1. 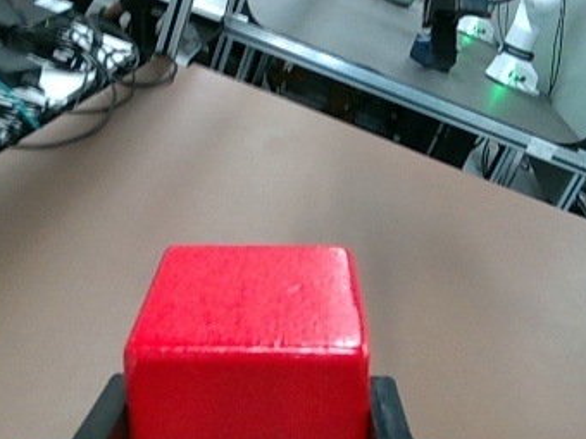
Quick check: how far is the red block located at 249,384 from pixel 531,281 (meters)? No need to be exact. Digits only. 1.03
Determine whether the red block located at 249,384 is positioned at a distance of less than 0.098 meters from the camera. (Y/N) N
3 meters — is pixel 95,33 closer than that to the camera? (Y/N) Y
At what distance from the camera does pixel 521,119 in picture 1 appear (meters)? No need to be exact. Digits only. 2.29
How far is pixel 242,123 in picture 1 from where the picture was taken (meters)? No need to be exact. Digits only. 1.25
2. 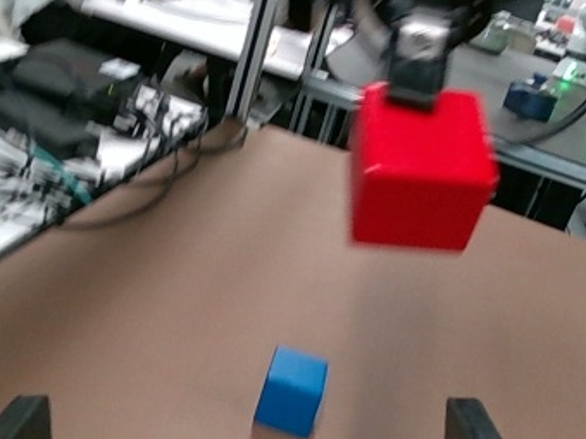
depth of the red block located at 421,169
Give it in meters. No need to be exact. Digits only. 0.35
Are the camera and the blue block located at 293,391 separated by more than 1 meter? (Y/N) N
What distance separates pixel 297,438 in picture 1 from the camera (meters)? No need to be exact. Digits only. 0.14
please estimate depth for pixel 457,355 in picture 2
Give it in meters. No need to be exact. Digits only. 0.79
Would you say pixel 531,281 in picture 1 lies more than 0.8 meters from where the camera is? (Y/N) Y
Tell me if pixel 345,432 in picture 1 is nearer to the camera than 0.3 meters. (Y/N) Y
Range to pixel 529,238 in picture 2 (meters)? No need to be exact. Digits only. 1.21
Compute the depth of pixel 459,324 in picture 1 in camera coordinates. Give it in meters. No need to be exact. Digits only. 0.89
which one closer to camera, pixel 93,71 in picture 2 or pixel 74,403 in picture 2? pixel 74,403 in picture 2
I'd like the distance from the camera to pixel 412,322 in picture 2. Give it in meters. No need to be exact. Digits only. 0.83
